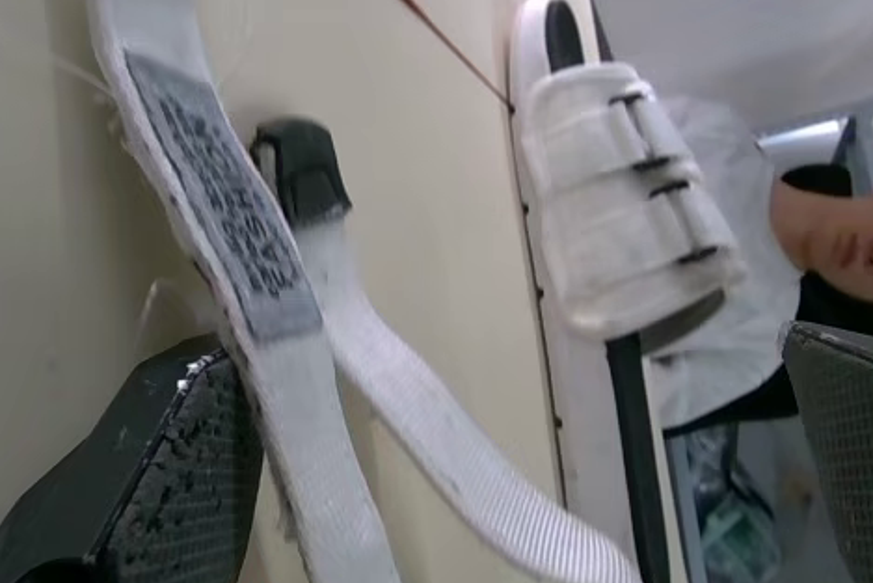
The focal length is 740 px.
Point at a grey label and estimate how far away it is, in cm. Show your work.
Pixel: (241, 216)
Endpoints: (166, 65), (295, 334)
Span in pixels = √((295 − 166)² + (334 − 65)²) = 298 px
Physical span ≈ 3.8 cm
Distance from the camera = focal length × physical span / span in pixels = 740 × 3.8 / 298 = 9.4 cm
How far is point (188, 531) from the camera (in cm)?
6.9
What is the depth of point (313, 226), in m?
0.123
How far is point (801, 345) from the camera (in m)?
0.096
